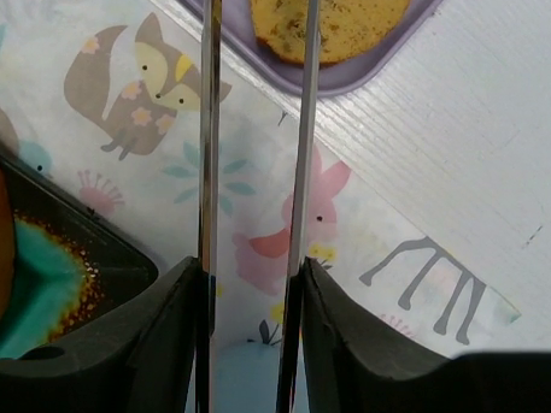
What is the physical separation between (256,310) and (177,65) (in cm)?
12.6

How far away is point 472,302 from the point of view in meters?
0.251

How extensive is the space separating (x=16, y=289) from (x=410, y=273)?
7.74 inches

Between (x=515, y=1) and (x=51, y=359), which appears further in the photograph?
(x=515, y=1)

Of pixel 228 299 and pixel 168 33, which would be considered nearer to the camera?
pixel 168 33

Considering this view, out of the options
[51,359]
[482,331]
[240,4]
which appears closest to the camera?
[51,359]

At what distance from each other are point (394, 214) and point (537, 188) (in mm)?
75

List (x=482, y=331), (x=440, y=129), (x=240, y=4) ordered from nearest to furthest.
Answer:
(x=240, y=4)
(x=440, y=129)
(x=482, y=331)

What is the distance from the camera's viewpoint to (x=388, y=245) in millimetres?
241

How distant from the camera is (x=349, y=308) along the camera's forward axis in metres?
0.099

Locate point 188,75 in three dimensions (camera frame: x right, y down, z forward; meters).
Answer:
(-0.040, -0.061, 0.220)

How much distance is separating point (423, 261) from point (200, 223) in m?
0.116

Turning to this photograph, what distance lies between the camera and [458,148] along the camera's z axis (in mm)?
235

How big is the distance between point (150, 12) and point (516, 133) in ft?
0.610

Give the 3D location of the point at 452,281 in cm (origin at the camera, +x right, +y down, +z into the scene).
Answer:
(9.3, 3.9, 24.8)

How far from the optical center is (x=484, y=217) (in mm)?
243

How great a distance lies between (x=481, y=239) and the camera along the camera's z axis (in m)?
0.245

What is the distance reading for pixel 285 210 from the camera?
23.4cm

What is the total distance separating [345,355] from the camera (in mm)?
74

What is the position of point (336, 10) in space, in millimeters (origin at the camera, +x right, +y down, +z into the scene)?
(25, -81, 195)

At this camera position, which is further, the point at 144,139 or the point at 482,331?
the point at 482,331

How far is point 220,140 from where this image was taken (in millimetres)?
226

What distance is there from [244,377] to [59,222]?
10.7 cm
